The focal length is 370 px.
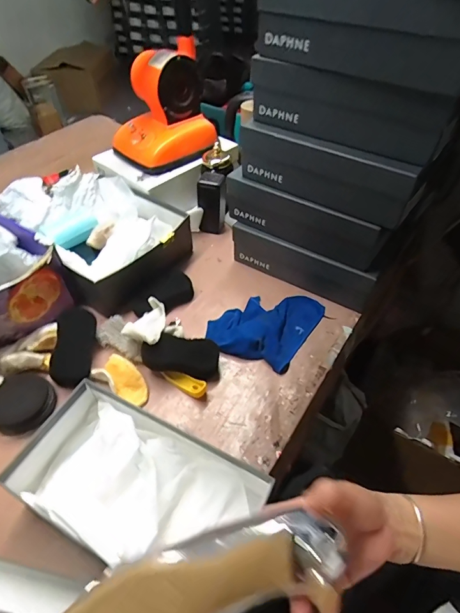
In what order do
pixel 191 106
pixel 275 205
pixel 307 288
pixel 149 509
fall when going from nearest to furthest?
pixel 149 509, pixel 275 205, pixel 307 288, pixel 191 106

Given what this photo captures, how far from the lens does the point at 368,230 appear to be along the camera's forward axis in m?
0.595

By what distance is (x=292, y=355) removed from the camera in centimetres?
64.8

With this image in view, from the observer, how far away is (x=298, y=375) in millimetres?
619

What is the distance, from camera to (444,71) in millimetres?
515

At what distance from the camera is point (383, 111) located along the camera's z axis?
51.4cm

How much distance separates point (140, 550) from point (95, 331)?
357 millimetres

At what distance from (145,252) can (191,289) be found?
0.126m

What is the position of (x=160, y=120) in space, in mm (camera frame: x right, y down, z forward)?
(-158, -420, 840)

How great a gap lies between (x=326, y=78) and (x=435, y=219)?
510 mm

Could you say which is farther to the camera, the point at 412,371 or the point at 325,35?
the point at 412,371

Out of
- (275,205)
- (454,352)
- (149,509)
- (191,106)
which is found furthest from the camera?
(454,352)

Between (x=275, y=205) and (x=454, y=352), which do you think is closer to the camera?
(x=275, y=205)

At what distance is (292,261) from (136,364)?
1.134 ft

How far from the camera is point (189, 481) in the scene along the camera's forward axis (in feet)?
1.613

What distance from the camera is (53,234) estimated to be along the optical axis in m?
0.741

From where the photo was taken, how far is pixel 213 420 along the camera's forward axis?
57.3cm

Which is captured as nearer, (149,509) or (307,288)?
(149,509)

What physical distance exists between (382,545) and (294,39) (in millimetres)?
606

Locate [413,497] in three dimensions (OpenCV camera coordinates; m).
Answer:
(0.184, 0.192, 0.373)

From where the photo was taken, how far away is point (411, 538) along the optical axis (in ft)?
1.143

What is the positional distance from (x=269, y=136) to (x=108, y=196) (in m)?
0.416

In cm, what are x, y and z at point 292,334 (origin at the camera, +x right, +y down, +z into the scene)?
(11.5, 5.1, 68.7)
